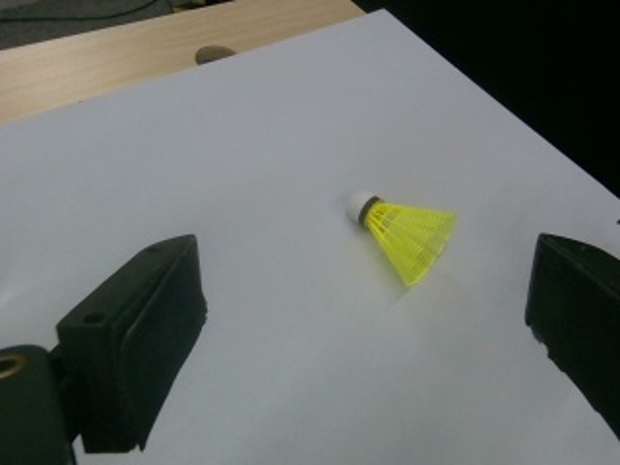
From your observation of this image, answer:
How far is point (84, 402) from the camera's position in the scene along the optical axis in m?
0.066

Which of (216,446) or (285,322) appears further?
(285,322)

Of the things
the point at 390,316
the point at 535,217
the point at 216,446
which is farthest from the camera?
the point at 535,217

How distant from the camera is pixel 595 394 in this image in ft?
0.241

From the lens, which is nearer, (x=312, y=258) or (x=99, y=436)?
(x=99, y=436)

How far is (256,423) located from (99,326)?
0.210 m

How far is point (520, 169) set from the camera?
445mm

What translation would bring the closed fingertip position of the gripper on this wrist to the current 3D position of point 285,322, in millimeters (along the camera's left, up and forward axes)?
(30, -54, 173)

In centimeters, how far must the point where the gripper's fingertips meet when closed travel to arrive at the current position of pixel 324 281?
20.0

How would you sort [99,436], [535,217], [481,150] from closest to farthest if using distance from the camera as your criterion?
1. [99,436]
2. [535,217]
3. [481,150]

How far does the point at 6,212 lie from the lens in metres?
0.276

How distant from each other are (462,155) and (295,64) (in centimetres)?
19.9

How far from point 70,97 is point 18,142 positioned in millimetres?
81

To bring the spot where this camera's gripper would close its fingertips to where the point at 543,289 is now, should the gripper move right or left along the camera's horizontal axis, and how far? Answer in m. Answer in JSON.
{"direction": "right", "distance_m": 0.037}

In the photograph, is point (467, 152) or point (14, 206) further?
point (467, 152)

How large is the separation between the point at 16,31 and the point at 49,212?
1357 millimetres

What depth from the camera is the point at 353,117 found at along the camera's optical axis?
42.0 cm

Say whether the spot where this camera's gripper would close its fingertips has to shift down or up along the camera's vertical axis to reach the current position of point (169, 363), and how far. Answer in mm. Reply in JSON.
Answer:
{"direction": "down", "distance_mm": 17}

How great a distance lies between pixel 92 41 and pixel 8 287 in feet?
0.883

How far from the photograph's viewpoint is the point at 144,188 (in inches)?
12.30

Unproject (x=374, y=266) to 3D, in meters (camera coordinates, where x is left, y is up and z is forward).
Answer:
(-0.051, -0.027, 0.331)

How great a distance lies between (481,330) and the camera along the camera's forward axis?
32.4cm

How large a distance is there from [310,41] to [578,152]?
604 millimetres

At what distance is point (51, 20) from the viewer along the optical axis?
134.7cm

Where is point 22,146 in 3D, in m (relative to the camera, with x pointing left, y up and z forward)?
(0.205, 0.062, 0.305)

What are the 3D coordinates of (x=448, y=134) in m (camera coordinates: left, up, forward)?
(-0.149, 0.105, 0.445)

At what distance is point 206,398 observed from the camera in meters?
0.248
